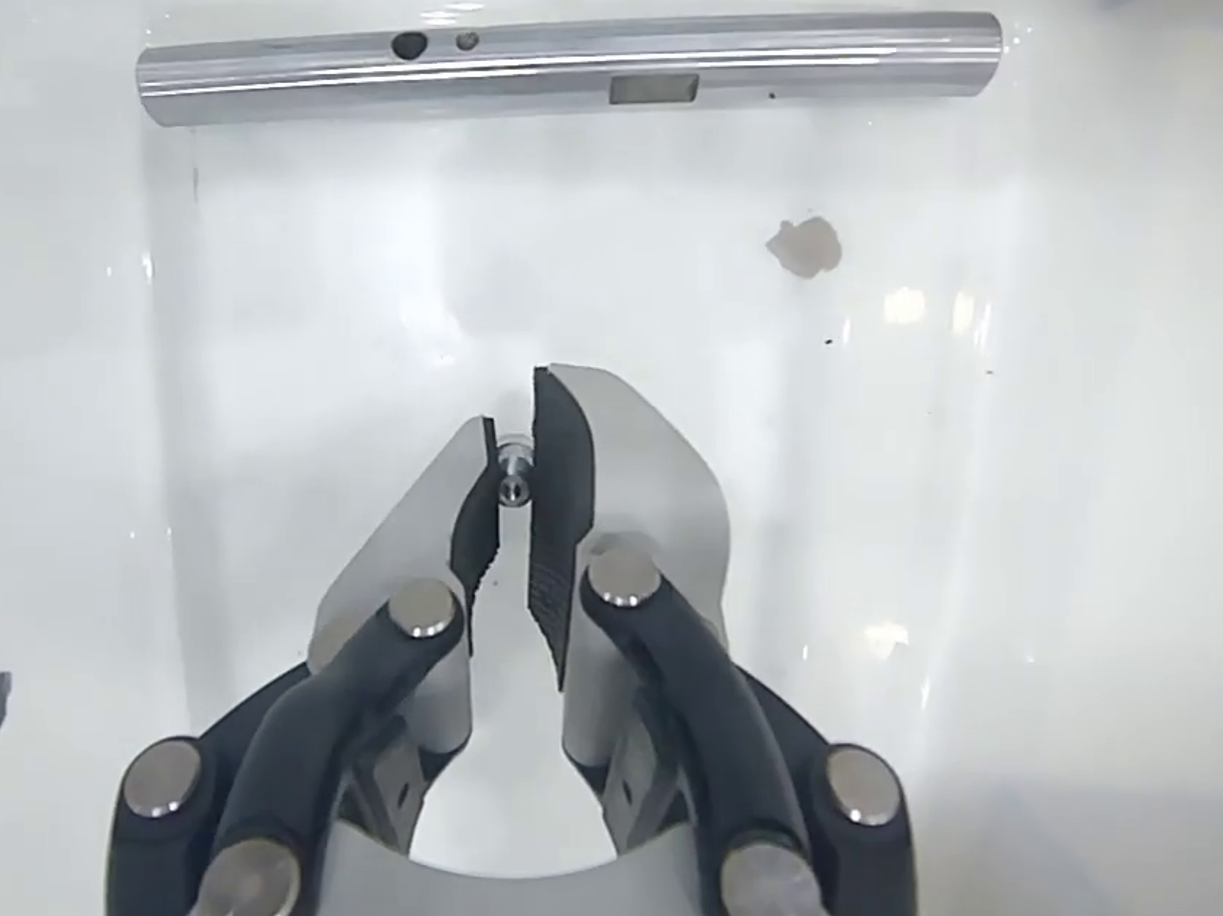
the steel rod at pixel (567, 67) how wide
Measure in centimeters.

1.6

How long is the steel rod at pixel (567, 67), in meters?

0.166

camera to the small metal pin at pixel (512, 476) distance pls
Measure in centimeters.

12.0

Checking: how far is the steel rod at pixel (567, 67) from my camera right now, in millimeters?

131

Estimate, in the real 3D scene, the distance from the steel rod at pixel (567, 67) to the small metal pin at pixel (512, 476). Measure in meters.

0.077

